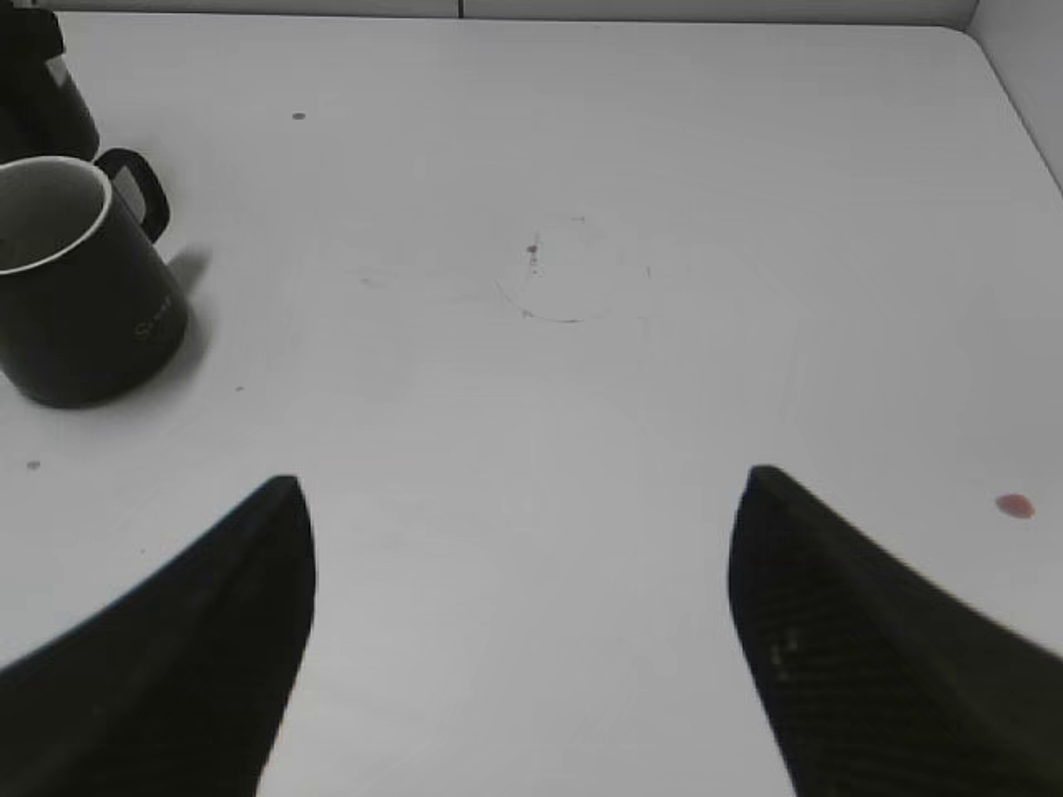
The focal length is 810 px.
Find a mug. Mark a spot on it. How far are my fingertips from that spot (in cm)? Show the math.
Where the fingertips would meet: at (527, 539), depth ~ 12.1 cm
Mug: at (93, 311), depth ~ 36.1 cm
Ahead = object depth - fingertip depth = 36.1 - 12.1 = 24.0 cm
Right of the fingertips ~ -19.3 cm
Down from the fingertips ~ -5.0 cm
Total distance = sqrt(ahead**2 + right**2 + down**2) = sqrt(24.0**2 + (-19.3)**2 + (-5.0)**2) = 31.2 cm
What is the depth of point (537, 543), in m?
0.354
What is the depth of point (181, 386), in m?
0.411
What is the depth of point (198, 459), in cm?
38.4
